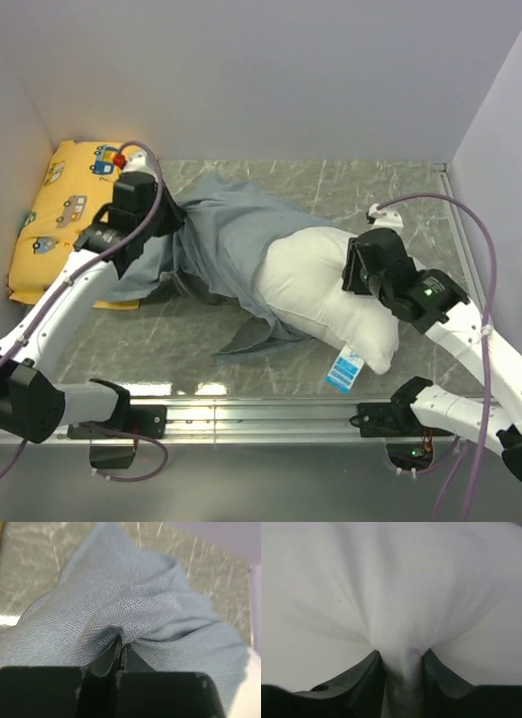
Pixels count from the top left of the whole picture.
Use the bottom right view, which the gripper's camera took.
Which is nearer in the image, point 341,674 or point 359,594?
point 341,674

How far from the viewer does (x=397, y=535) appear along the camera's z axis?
0.20 m

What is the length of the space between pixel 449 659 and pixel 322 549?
6.12 inches

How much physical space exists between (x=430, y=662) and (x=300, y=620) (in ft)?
0.49

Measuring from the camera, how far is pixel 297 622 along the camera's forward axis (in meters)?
0.21

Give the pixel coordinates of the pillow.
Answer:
(407, 576)

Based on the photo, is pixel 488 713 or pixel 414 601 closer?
pixel 488 713

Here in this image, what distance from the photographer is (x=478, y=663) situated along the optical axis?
7.47 inches

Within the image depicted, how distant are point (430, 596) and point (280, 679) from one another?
16.3 centimetres

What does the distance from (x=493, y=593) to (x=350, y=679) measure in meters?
0.16

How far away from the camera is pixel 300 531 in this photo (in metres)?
0.22

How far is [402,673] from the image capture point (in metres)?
0.12

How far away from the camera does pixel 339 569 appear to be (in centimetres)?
19.4

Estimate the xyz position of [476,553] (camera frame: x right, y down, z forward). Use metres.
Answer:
(0.080, -0.063, 0.195)

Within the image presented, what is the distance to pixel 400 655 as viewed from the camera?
0.412ft

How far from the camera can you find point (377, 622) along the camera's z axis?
0.530 feet

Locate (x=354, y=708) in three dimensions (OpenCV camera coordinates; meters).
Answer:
(-0.011, 0.027, 0.065)

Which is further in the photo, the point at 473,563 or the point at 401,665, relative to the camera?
the point at 473,563
